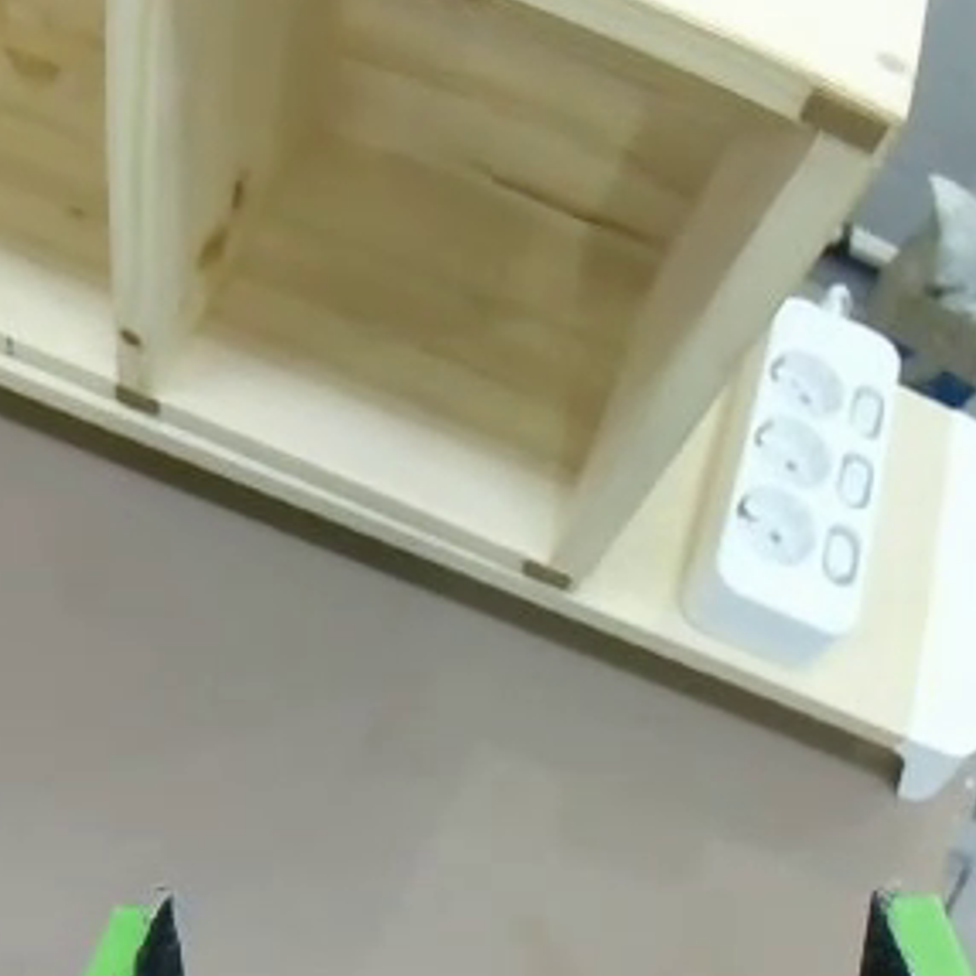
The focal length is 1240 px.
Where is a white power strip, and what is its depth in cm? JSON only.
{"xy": [790, 513], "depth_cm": 52.9}
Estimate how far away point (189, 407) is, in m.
0.50
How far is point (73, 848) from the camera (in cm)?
48.4
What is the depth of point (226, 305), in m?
0.53
